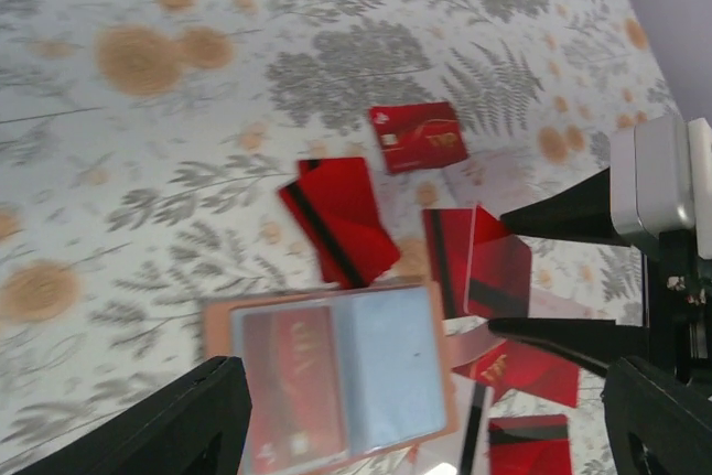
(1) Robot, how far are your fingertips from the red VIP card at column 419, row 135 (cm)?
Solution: 30.9 cm
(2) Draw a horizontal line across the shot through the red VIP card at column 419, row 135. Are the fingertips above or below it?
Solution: below
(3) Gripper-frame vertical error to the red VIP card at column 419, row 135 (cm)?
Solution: down 3.7 cm
